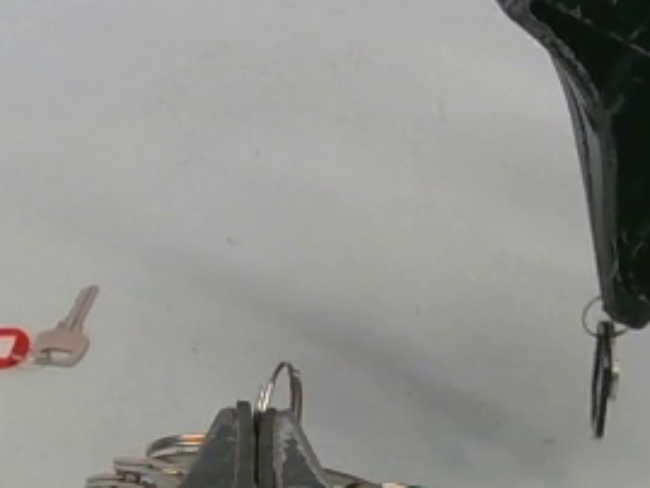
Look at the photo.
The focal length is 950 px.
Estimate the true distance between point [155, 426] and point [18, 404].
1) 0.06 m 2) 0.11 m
1

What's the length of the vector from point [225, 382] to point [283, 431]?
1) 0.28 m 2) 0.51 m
1

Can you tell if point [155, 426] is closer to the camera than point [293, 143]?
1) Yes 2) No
1

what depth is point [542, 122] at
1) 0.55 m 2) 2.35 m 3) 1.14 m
1

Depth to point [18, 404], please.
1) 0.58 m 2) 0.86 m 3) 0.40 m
3

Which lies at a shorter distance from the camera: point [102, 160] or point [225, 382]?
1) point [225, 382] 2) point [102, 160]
1

